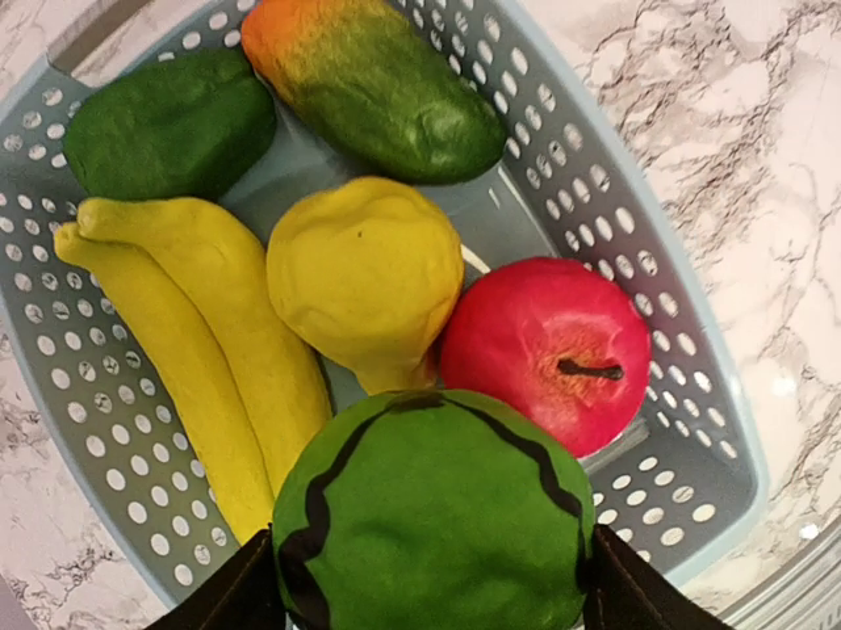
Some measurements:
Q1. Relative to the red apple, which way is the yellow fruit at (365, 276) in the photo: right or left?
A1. Left

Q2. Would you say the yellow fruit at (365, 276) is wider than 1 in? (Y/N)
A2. Y

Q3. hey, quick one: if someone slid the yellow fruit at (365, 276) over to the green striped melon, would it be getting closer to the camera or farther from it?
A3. Closer

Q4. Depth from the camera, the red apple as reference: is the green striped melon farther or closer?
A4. Closer

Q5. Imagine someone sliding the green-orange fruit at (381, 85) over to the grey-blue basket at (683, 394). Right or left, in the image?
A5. Right

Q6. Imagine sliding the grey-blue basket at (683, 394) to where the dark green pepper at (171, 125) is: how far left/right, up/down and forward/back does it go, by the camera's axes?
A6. 7.5 in left, 4.0 in up, 0.2 in back

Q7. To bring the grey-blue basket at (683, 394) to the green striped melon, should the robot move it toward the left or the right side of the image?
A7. Left

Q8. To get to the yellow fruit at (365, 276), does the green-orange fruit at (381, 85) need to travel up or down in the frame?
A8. Down

